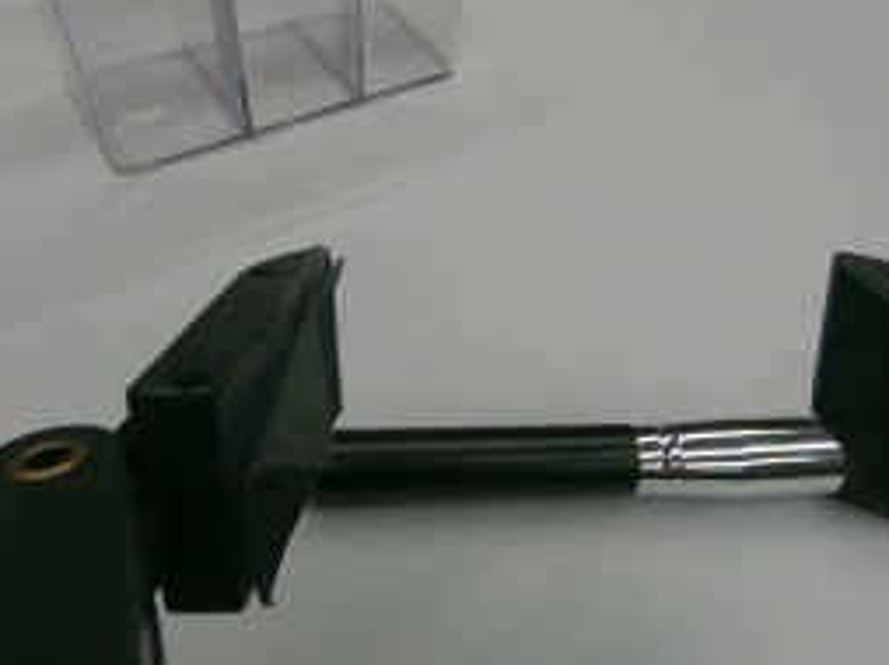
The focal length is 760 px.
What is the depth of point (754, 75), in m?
0.322
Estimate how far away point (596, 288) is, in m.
0.230
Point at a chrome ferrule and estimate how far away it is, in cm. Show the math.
Location: (775, 456)
Edges: (740, 421), (740, 495)
Size in the image = 495 - 421 = 74 px
True size ≈ 1.7 cm
Distance from the camera = focal length × true size / size in the image = 760 × 1.7 / 74 = 17.5 cm
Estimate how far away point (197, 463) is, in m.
0.068
